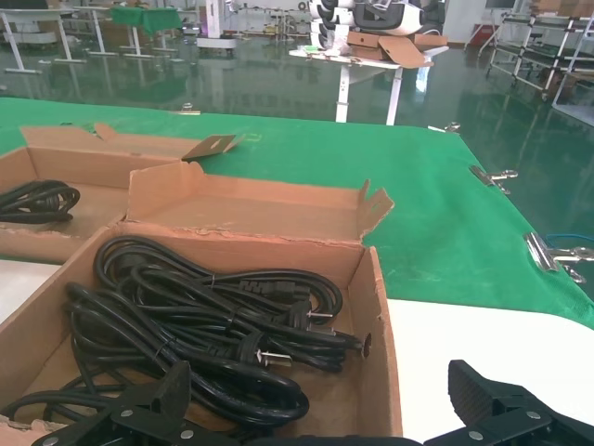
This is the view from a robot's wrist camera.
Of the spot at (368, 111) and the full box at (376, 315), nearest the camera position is the full box at (376, 315).
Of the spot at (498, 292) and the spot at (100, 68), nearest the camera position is the spot at (498, 292).
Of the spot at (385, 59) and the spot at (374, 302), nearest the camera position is the spot at (374, 302).
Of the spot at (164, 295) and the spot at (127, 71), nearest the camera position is the spot at (164, 295).
